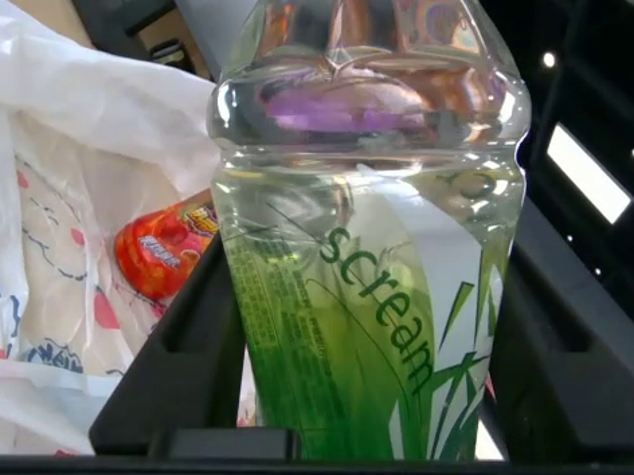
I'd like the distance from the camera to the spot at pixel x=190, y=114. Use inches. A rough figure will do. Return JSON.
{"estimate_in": 14}
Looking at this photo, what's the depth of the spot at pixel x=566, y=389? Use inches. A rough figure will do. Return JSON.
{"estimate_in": 3}
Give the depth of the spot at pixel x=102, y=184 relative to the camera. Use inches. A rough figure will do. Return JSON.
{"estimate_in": 14}
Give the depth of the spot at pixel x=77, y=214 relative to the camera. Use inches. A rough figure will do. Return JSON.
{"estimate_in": 12}
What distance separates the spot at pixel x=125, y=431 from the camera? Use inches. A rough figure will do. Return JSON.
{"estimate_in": 3}
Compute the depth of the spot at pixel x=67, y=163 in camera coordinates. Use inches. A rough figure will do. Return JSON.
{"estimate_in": 13}
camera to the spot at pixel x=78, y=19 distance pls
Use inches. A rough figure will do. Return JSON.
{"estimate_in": 21}
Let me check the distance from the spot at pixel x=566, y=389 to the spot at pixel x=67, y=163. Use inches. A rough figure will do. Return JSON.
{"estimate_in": 14}
